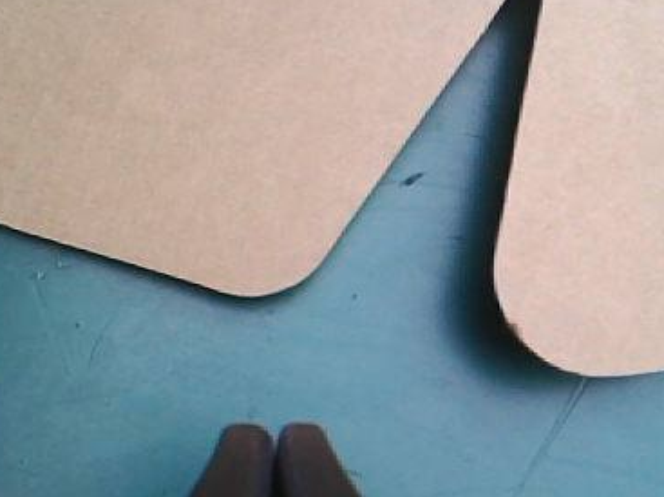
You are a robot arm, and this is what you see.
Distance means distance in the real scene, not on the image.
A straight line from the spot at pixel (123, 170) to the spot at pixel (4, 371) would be 52 mm long.
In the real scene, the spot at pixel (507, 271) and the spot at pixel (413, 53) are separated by 53 mm, point to point.
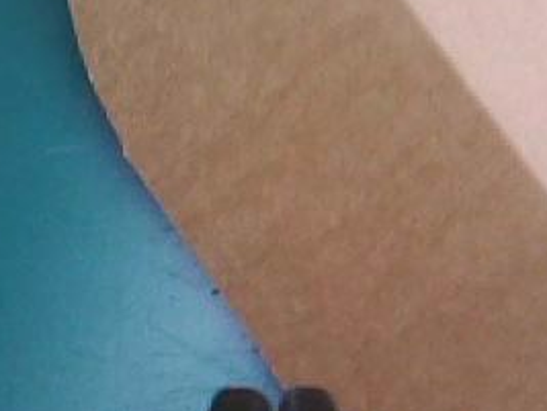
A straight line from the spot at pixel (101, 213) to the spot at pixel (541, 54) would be 143 mm long.
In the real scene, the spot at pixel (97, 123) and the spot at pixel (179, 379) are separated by 84 mm, point to point.
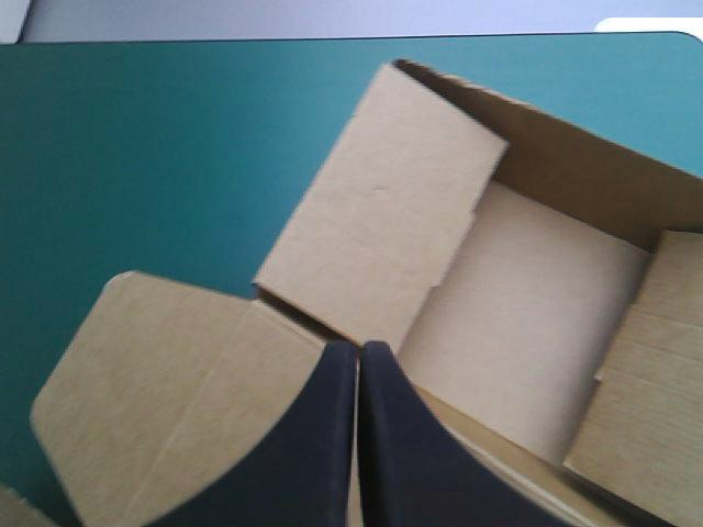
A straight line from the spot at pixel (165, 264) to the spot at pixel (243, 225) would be 74 mm long.
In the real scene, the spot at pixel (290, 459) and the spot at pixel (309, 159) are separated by 427 mm, point to point.
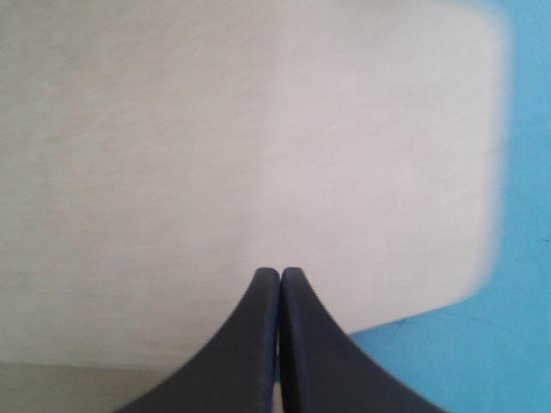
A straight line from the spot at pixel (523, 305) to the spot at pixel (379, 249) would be 73 mm long.
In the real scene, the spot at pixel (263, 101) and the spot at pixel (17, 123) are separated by 127 mm, point to point.
